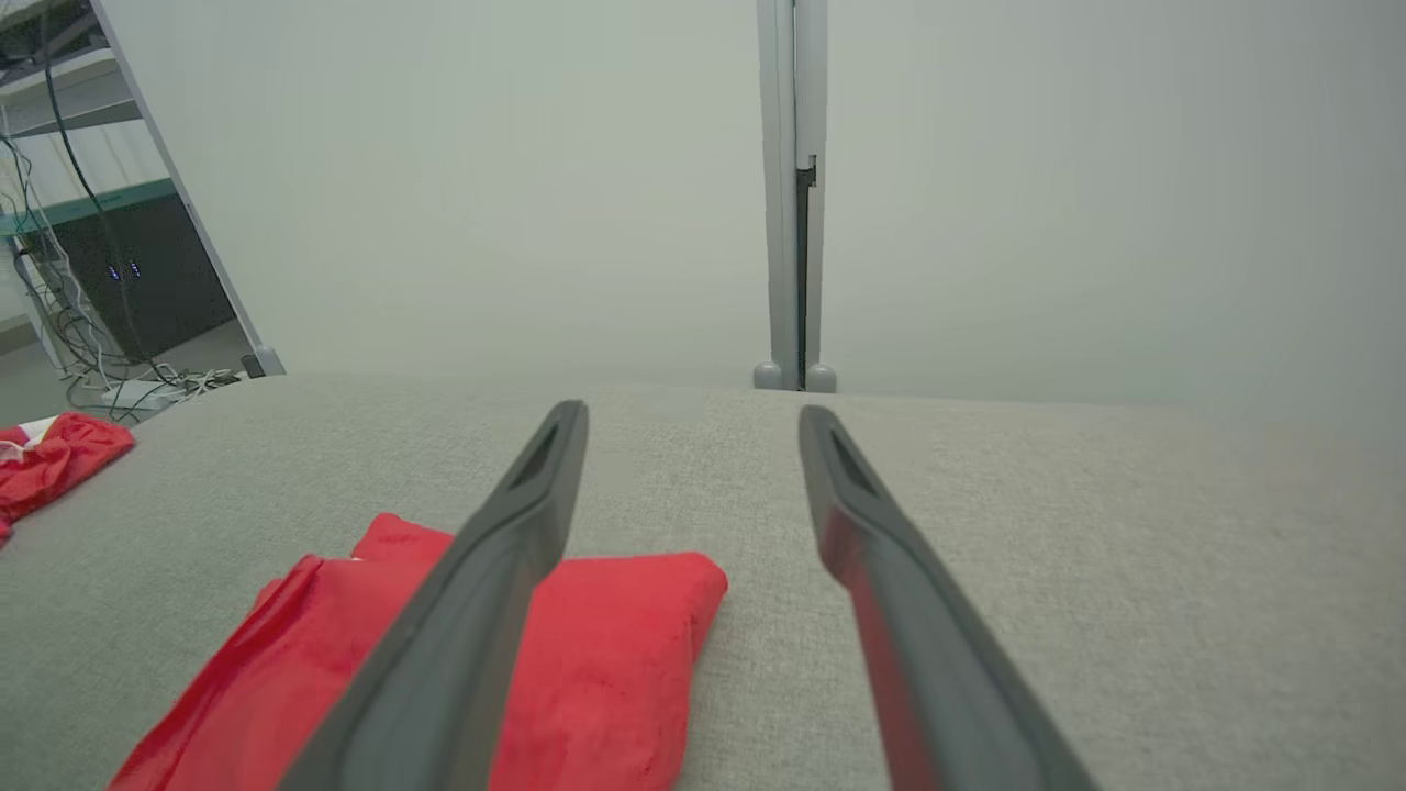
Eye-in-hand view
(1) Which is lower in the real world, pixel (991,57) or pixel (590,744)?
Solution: pixel (590,744)
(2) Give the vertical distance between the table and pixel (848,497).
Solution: 15.2cm
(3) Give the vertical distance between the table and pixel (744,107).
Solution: 20.7cm
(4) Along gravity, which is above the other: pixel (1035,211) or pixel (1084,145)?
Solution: pixel (1084,145)
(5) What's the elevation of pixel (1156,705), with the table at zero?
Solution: 0.0cm
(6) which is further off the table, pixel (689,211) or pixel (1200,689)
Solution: pixel (689,211)
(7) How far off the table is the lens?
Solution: 20.8cm
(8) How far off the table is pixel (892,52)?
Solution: 24.4cm
